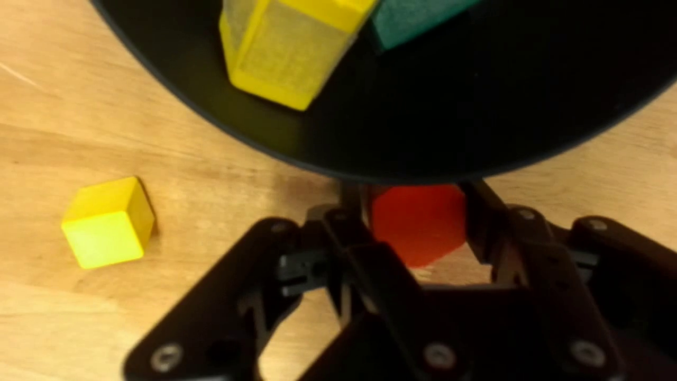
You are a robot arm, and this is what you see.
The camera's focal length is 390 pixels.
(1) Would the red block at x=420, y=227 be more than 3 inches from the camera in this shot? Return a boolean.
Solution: true
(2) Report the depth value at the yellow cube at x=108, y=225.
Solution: approximately 6.1 inches
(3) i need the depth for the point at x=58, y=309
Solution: approximately 7.7 inches
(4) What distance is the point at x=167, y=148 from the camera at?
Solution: approximately 6.9 inches
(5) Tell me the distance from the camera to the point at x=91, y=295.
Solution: approximately 7.6 inches
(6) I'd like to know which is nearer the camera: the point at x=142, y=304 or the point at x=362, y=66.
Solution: the point at x=362, y=66
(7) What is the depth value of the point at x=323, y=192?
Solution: approximately 6.9 inches
